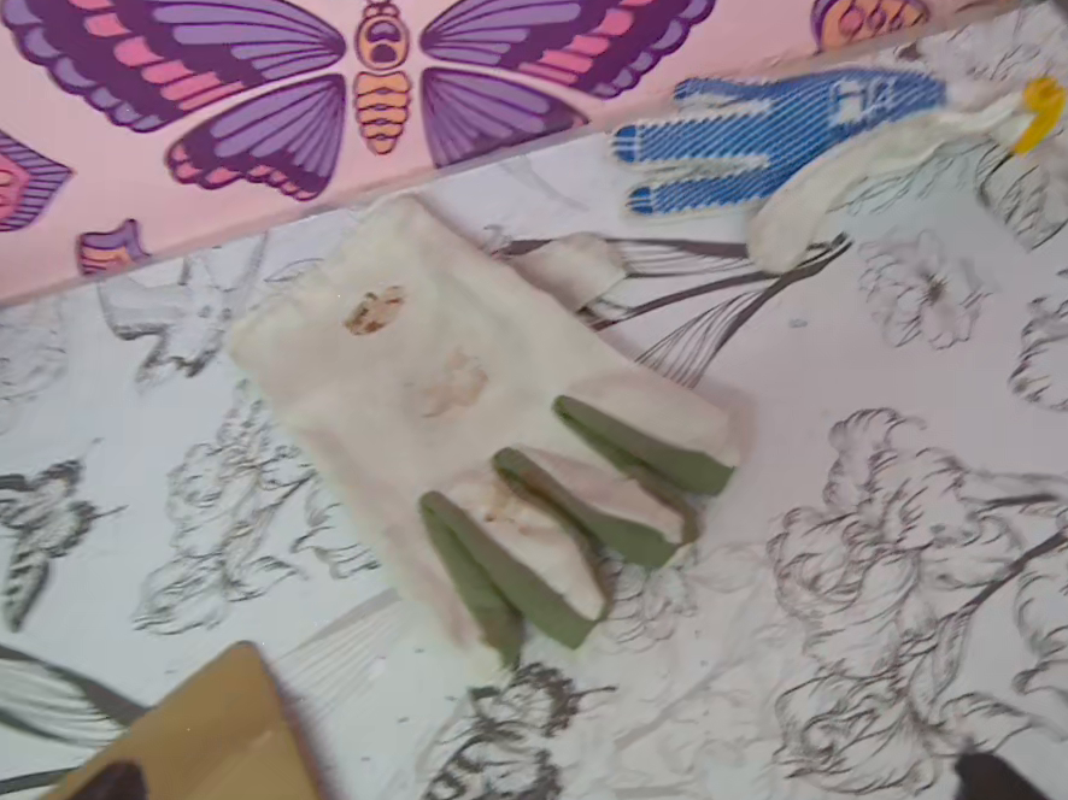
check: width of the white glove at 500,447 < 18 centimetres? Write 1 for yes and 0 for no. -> 1
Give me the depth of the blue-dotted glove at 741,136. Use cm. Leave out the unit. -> 42.8
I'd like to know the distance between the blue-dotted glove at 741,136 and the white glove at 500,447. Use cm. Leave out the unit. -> 20.0
